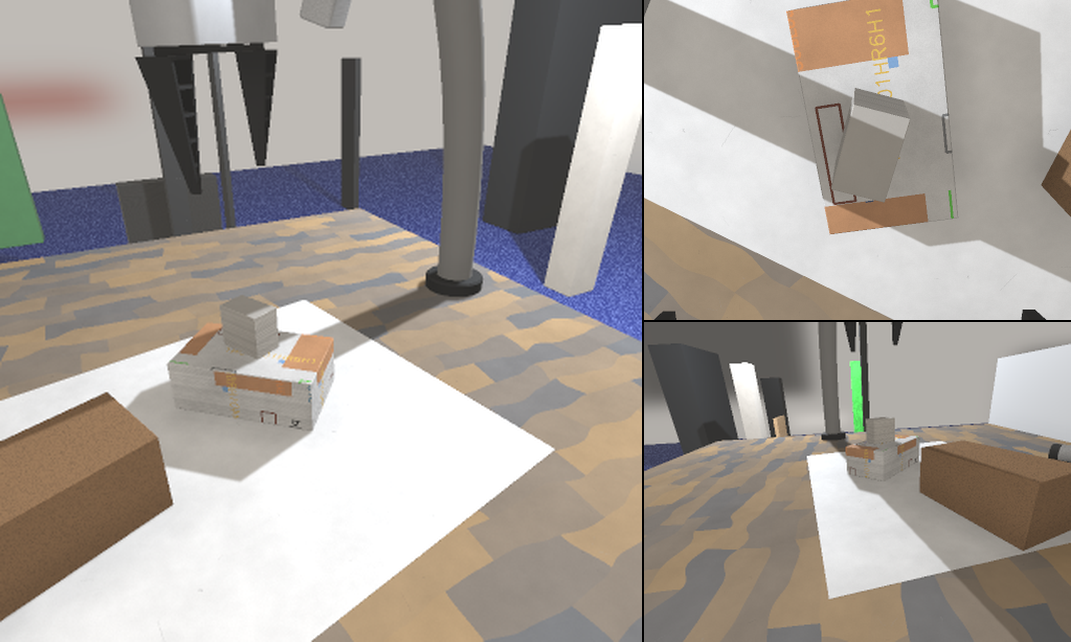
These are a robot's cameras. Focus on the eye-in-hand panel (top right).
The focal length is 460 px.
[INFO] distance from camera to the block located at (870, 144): 10.1 in
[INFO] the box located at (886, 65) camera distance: 11.3 in
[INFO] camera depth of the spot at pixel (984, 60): 13.5 in
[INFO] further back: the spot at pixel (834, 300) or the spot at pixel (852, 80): The spot at pixel (834, 300)
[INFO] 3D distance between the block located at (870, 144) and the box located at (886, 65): 2.4 in
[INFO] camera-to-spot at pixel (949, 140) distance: 12.0 in
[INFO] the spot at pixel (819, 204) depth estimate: 15.2 in
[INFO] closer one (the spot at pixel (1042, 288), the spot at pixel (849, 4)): The spot at pixel (849, 4)
